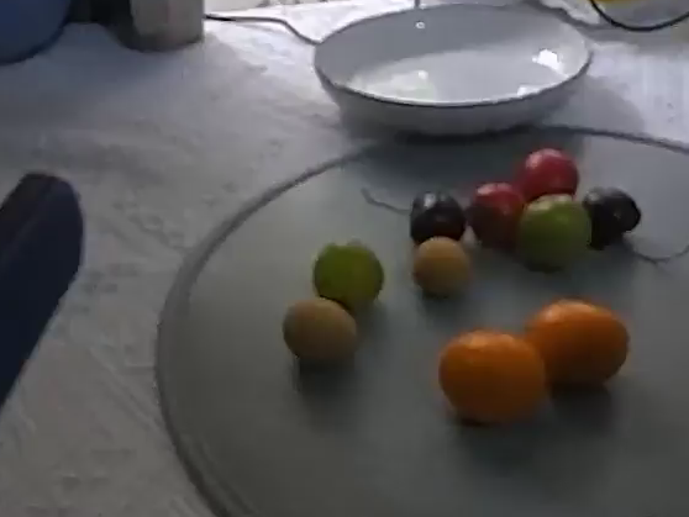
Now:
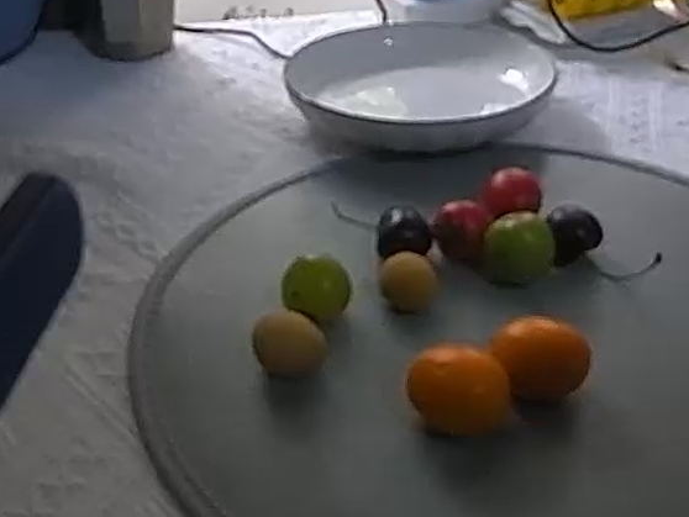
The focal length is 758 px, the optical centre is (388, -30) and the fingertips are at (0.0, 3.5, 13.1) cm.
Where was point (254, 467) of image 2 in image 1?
[283, 458]
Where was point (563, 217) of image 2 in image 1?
[599, 199]
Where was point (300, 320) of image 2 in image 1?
[332, 307]
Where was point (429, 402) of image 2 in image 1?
[462, 390]
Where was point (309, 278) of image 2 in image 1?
[340, 265]
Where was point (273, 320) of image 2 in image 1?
[305, 307]
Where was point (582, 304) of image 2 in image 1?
[619, 287]
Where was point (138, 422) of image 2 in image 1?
[165, 414]
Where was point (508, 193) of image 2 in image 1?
[543, 175]
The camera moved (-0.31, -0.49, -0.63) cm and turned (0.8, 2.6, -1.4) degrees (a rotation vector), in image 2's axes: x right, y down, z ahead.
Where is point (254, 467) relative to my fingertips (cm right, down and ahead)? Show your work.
In image 1: (283, 458)
Lens distortion: too large to triangulate
Estimated depth: about 21.4 cm
Right of the camera: about -4.5 cm
Down from the camera: about 16.9 cm
From the fingertips = (right, down, depth) - fingertips = (-4.5, 16.9, 21.4) - (0.0, 3.5, 13.1) = (-4.5, 13.4, 8.3) cm
Is that point where the fingertips would close? no
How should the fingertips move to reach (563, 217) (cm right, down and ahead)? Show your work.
In image 1: (599, 199)
Lens distortion: too large to triangulate
Estimated depth: about 33.1 cm
Right of the camera: about 8.1 cm
Down from the camera: about 11.4 cm
From the fingertips = (right, down, depth) - fingertips = (8.1, 11.4, 33.1) - (0.0, 3.5, 13.1) = (8.1, 7.9, 20.0) cm
Is that point where the fingertips would close? no
